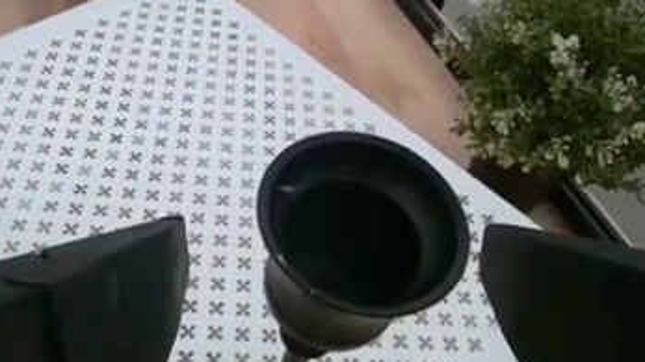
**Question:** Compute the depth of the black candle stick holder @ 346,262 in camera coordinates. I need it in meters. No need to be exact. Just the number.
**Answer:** 0.11

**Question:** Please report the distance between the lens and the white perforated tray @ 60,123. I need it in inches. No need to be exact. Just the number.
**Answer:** 12

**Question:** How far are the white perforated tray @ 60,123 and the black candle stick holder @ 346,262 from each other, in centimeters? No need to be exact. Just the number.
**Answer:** 24

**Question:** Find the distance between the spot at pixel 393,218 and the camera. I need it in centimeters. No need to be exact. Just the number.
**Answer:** 11

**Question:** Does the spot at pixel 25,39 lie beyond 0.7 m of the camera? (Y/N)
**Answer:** N

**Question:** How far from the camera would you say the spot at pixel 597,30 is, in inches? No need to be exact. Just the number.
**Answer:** 15

